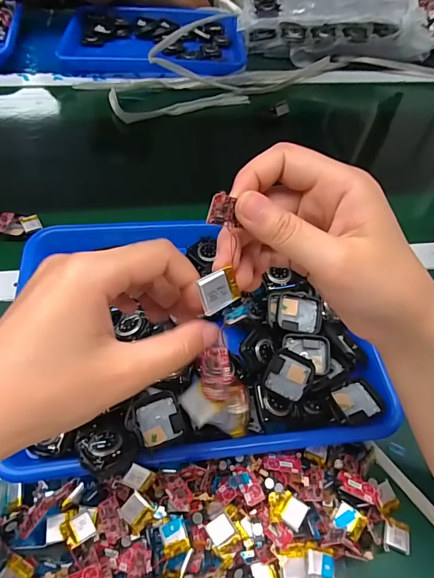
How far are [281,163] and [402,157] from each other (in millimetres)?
1866

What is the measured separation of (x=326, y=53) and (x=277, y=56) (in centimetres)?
9.1

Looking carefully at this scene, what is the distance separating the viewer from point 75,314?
0.529ft

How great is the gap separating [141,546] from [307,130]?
2.214 m

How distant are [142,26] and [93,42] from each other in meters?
0.108

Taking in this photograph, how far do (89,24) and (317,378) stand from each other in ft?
2.562

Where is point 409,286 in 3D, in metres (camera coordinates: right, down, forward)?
(0.090, -0.001, 0.186)

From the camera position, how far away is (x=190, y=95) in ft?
2.260

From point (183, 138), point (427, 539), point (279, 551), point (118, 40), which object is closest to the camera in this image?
point (279, 551)

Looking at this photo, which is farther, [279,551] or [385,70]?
[385,70]

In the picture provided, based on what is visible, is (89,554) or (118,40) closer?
(89,554)

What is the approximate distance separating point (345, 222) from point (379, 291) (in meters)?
0.037

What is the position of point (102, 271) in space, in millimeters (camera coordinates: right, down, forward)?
(-49, -7, 170)

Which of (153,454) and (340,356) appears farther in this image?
(340,356)

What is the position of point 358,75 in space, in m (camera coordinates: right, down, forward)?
(0.263, -0.399, 0.742)

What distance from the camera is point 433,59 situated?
2.521 ft

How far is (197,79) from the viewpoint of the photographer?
676 millimetres

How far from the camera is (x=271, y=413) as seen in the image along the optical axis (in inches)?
12.77

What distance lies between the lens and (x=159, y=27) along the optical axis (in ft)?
2.588

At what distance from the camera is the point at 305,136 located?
7.134 ft

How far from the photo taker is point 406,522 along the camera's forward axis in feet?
1.027

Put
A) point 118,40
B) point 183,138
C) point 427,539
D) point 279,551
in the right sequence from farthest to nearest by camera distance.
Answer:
point 118,40
point 183,138
point 427,539
point 279,551

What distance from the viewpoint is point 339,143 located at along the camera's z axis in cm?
219.5
